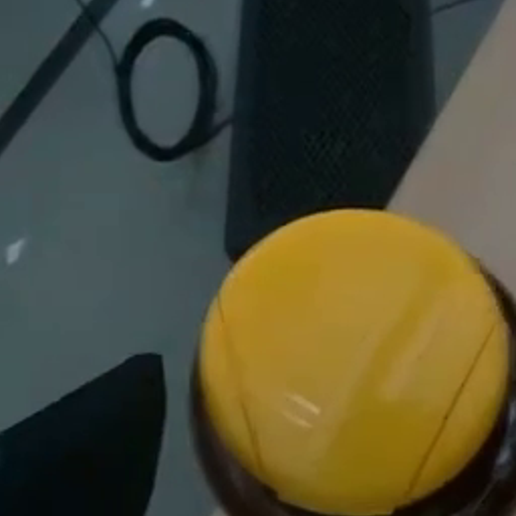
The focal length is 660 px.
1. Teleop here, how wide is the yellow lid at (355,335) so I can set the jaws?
Approximately 4.0 centimetres.
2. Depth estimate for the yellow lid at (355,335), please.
Approximately 8.2 centimetres.
